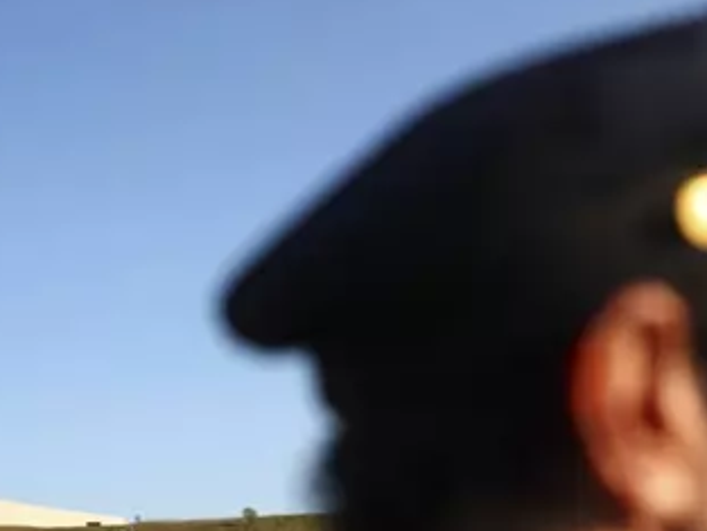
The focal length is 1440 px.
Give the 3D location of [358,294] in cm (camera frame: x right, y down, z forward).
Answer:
(0, 3, 144)

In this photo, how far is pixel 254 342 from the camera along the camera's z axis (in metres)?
1.59

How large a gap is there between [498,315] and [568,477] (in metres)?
0.16

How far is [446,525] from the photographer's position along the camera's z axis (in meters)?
1.34

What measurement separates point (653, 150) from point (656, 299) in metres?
0.16

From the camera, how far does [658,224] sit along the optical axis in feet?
4.32

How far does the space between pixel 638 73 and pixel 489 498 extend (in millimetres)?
428

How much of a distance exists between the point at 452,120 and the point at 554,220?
17 cm

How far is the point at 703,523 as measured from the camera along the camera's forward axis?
4.19ft

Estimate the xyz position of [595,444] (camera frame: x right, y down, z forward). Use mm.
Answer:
(210, 156, 1263)

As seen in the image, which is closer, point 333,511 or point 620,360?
point 620,360

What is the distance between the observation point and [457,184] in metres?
1.38

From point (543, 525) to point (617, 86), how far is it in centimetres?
42

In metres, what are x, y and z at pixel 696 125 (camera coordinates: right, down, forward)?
(0.32, -0.13, 1.38)

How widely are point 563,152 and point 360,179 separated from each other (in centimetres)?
24

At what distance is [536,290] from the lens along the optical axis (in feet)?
4.27

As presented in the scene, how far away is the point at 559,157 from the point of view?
1345 millimetres

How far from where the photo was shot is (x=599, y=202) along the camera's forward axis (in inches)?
52.0

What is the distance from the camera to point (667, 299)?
128 centimetres
